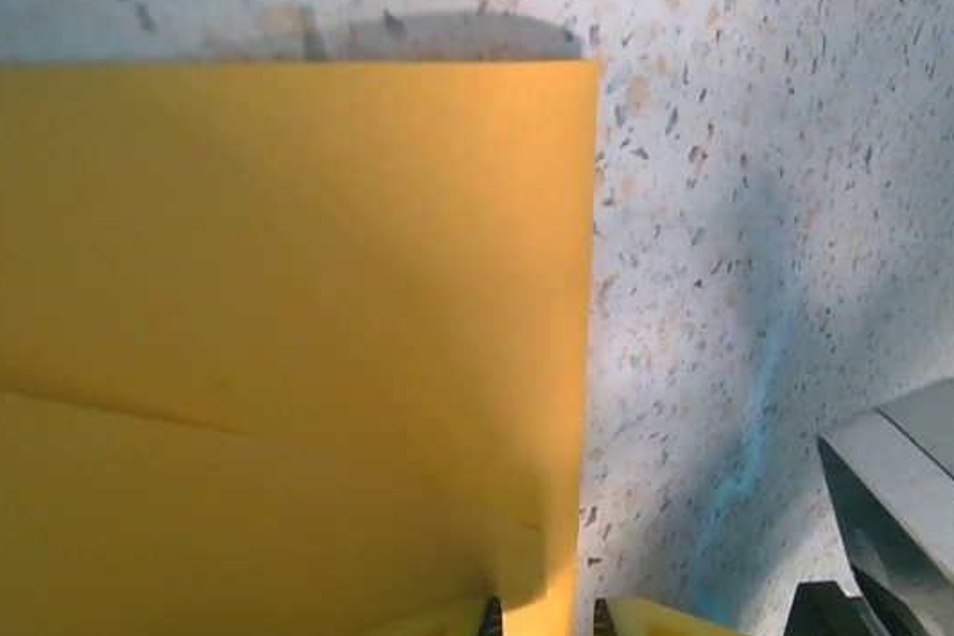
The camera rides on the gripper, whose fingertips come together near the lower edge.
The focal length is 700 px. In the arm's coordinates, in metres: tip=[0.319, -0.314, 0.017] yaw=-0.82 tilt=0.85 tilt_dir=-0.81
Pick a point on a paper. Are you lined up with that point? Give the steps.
Paper: at (323, 266)
Where the gripper would land if it went straight down: (518, 611)
Gap right in the picture ≈ -0.021 m
Gap up in the picture ≈ 0.054 m
Picture right, in the arm's axes = (cos(yaw), sin(yaw)) = (cos(-0.82), sin(-0.82)) = (0.682, -0.731)
Picture up, in the arm's axes = (-sin(yaw), cos(yaw)) = (0.731, 0.682)
Move = gap right × picture right + gap up × picture up = -0.021 × (0.682, -0.731) + 0.054 × (0.731, 0.682) = (0.025, 0.052) m
Goal = tip + move = (0.319, -0.314) + (0.025, 0.052) = (0.344, -0.262) m
Length of the move = √(0.025² + 0.052²) = 0.058 m
Lined up (within 0.02 m)? 0.058 ≥ 0.02, so no
